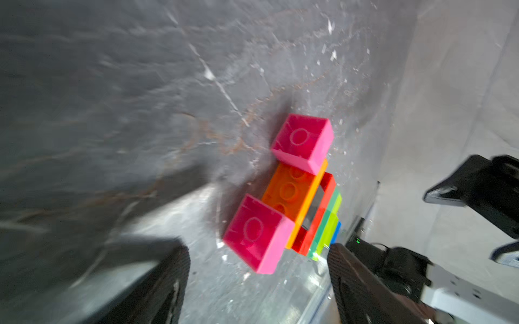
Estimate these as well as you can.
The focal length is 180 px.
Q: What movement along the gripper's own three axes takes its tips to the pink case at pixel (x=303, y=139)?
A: Move the gripper 1.1 in to the right, 1.7 in up and 1.9 in forward.
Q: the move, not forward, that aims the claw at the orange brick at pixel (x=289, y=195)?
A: Jog 0.8 in to the right and 0.4 in up.
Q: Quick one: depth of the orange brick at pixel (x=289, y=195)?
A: I'd estimate 4.9 in.
